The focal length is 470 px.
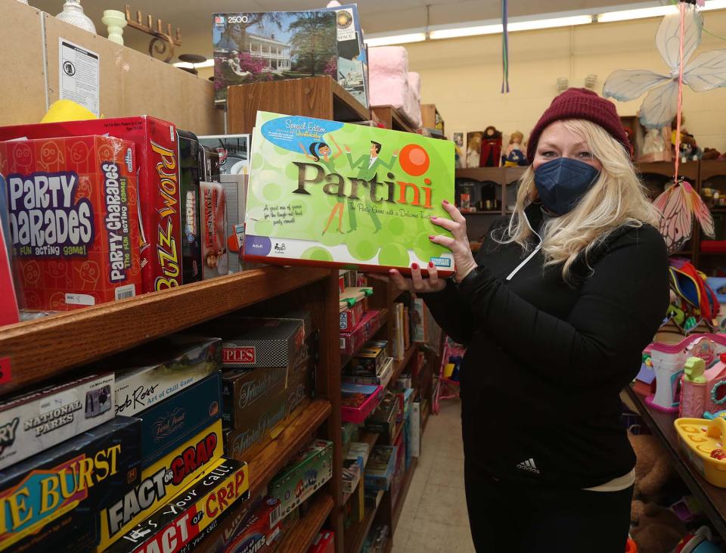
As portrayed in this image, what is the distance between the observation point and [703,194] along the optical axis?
4.82 m

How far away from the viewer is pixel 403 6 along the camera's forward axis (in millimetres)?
5223

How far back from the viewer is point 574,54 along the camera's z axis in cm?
544

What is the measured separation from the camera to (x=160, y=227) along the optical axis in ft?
2.53

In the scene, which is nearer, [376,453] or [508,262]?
[508,262]

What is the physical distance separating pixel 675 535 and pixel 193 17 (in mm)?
6385

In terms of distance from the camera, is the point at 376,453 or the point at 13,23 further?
the point at 376,453

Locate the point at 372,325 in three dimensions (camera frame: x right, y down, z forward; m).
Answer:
(0.04, 0.23, 2.21)

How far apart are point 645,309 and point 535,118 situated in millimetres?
5142

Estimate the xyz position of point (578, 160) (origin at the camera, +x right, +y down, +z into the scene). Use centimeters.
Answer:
(57, -31, 125)

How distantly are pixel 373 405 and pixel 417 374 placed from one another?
1.65 m

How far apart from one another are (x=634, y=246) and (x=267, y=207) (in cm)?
82

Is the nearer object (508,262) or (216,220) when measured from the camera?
(216,220)

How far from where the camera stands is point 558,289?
1175 millimetres

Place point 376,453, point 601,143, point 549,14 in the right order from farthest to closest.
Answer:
point 549,14, point 376,453, point 601,143

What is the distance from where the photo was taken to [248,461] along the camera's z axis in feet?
3.36

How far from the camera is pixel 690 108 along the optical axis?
5.26 meters

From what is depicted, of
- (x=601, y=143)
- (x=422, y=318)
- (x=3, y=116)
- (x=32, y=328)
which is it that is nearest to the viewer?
(x=32, y=328)

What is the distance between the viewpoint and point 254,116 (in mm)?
1409

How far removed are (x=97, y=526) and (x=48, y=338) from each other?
0.26 metres

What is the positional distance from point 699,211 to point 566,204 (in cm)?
169

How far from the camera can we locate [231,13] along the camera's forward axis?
59.6 inches

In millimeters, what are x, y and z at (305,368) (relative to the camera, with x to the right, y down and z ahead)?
(-162, 260, 1340)
